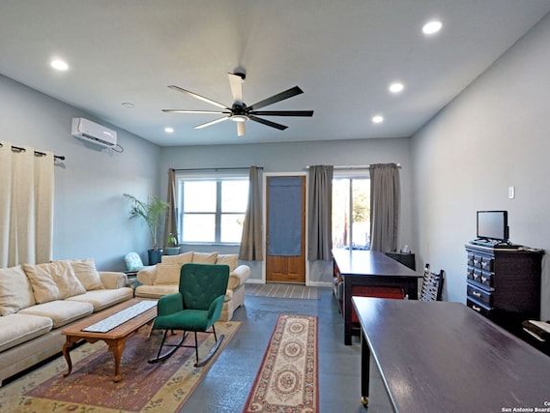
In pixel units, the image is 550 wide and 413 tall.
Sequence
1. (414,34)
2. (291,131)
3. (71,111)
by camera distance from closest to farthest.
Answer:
(414,34), (71,111), (291,131)

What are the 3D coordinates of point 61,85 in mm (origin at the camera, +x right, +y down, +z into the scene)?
(-2626, -1486, 3455)

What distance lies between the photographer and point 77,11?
7.21 feet

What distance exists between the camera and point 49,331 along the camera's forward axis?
106 inches

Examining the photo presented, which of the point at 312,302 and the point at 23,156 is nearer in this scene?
the point at 23,156

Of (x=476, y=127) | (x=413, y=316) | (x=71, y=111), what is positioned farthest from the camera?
(x=71, y=111)

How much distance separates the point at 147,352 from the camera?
2890 millimetres

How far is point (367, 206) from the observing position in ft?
18.9

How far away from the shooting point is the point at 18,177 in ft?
10.9

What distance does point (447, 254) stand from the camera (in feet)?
13.3

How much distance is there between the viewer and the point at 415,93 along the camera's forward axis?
3.61 m

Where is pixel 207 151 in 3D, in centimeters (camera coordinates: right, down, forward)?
(-151, -123, 628)

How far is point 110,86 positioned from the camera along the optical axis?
3487 millimetres

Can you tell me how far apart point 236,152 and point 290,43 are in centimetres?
375

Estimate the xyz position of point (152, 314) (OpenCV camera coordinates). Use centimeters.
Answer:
(-124, 110, 285)

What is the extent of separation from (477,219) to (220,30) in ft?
10.5

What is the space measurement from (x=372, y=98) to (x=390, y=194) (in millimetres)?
2315

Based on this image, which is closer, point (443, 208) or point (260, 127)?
point (443, 208)

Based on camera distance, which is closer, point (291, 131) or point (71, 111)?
point (71, 111)

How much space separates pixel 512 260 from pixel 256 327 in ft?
8.96

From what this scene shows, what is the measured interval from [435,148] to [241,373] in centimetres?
421

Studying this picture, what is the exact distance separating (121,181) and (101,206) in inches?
26.2

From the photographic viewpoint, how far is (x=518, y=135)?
258 centimetres
